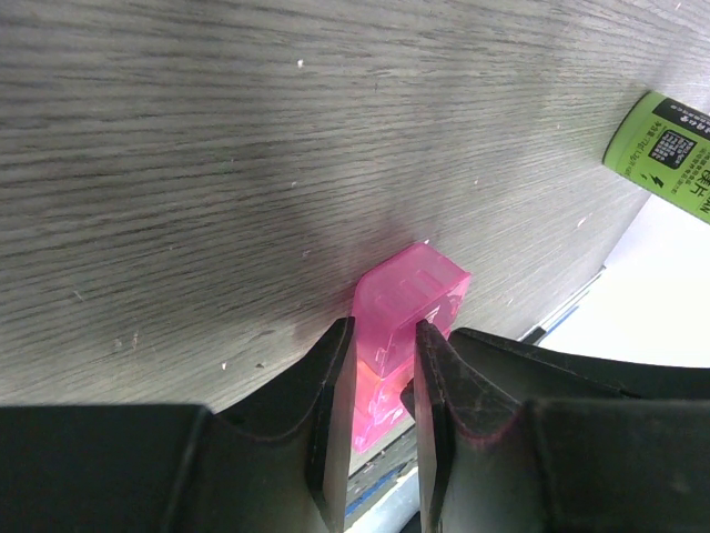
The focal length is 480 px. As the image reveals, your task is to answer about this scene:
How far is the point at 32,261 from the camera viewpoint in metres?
0.074

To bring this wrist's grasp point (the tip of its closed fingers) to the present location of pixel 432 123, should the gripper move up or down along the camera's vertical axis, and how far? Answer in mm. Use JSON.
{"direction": "up", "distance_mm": 57}

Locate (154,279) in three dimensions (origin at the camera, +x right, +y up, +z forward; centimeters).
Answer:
(-3.7, -0.2, 9.3)

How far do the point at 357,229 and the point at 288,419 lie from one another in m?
0.069

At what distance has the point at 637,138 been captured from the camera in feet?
0.831

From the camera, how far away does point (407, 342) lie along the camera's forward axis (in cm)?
14.9

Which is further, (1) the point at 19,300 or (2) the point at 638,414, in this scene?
(1) the point at 19,300

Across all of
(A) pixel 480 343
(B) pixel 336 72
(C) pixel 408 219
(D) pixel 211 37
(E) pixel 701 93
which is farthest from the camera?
(E) pixel 701 93

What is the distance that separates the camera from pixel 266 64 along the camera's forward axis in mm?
81

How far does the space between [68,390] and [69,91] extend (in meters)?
0.058

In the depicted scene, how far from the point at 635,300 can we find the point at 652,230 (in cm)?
10.5

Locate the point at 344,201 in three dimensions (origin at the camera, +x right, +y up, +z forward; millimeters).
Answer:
(-2, 16, 120)

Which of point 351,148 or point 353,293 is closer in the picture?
point 351,148

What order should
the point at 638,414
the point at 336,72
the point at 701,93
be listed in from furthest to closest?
1. the point at 701,93
2. the point at 336,72
3. the point at 638,414

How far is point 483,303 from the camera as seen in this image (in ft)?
0.925

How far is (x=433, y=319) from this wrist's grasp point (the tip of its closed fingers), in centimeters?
1.8

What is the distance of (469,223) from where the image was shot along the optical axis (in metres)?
0.188

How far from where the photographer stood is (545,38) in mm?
141

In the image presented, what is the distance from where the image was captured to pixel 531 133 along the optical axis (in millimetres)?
178

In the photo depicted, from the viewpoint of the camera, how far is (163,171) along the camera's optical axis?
0.080m

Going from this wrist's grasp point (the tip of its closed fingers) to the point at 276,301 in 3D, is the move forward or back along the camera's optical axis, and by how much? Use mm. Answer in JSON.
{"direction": "back", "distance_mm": 23}

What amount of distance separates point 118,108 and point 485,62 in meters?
0.095

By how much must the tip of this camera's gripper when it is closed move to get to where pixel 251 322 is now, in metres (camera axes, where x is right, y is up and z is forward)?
(-0.034, 0.004, -0.026)

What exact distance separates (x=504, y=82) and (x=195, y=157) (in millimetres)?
99

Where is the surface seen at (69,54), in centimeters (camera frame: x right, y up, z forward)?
(-3.5, 2.6, 6.1)

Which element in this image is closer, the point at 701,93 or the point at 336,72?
the point at 336,72

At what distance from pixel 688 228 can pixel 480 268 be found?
0.497 metres
